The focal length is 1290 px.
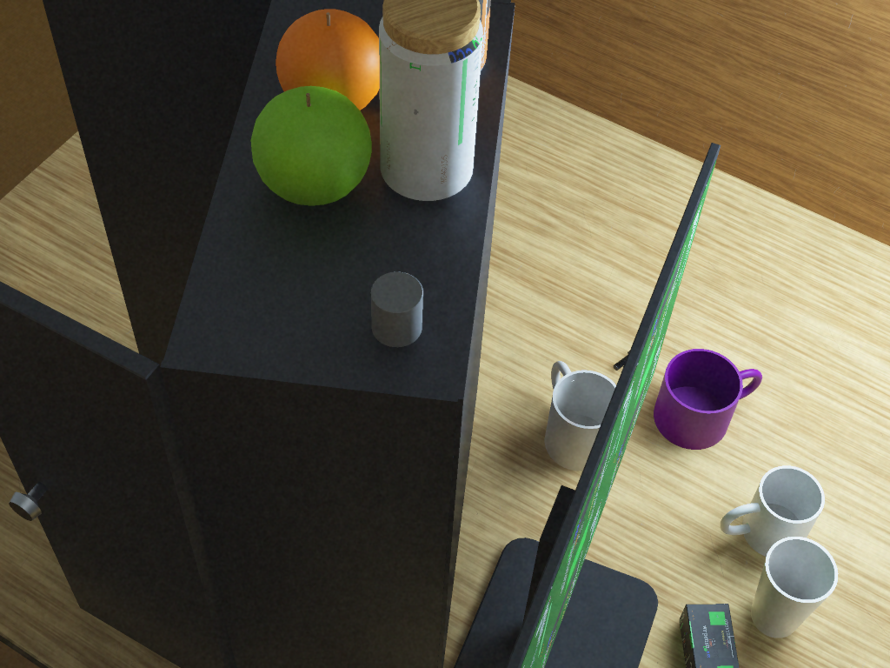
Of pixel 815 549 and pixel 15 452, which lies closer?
pixel 15 452

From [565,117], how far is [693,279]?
1.018 feet

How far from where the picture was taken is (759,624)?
1316 millimetres

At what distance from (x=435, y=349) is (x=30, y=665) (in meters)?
1.498

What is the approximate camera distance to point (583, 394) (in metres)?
1.433

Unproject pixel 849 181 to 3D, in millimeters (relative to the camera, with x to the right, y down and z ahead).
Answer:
(500, -189, 1599)

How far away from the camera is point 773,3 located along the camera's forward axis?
4.846 feet

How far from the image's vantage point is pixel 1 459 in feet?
4.634

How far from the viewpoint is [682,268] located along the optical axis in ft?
3.728

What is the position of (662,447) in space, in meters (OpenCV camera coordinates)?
(0.244, 0.127, 1.450)

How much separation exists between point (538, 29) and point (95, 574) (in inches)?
36.29

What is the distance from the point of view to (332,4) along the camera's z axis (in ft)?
3.360

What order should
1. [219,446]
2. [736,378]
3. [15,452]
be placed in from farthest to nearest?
[736,378] > [15,452] > [219,446]

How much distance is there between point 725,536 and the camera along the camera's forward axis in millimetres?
1387

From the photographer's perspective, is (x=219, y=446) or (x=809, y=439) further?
(x=809, y=439)

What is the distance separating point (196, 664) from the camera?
1.237 m

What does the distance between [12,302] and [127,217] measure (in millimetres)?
430
